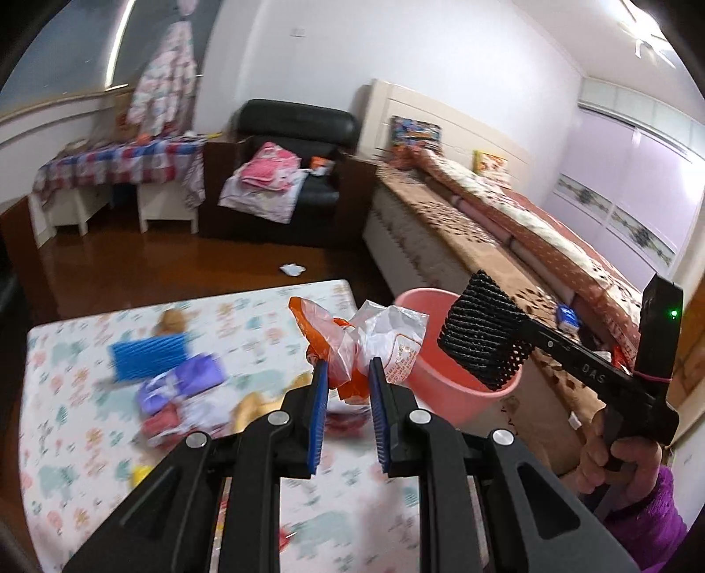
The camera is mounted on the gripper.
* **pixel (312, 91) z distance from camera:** 1.50 m.
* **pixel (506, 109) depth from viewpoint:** 1.68 m.
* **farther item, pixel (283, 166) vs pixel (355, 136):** Pixel (355, 136).
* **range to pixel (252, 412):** 0.23 m.
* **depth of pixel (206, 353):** 0.28 m.
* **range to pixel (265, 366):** 0.30 m.
